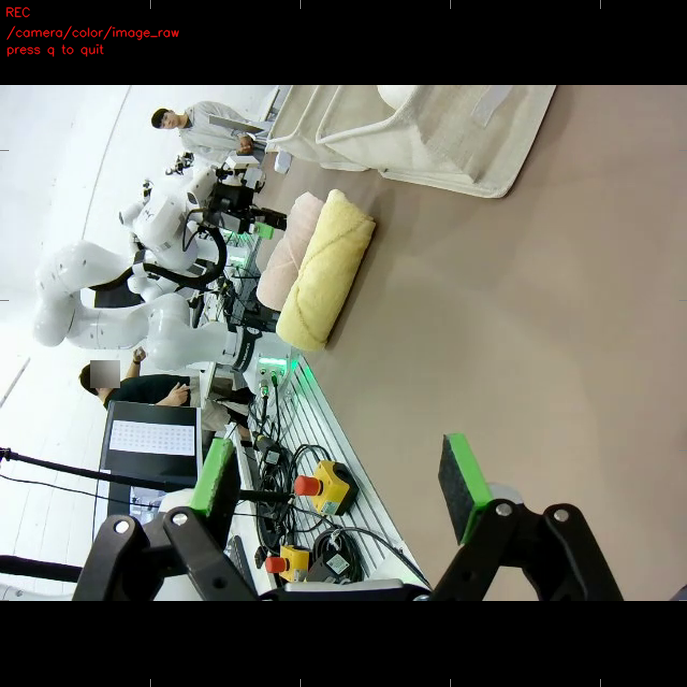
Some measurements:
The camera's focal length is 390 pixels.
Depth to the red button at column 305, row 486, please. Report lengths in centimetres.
approx. 66.2 cm
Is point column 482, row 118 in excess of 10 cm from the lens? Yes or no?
yes
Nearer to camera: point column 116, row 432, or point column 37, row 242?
point column 116, row 432
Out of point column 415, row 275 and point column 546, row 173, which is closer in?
point column 546, row 173
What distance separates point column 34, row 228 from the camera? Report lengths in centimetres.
approx. 359.9 cm
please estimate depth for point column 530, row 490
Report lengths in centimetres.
approx. 24.3 cm
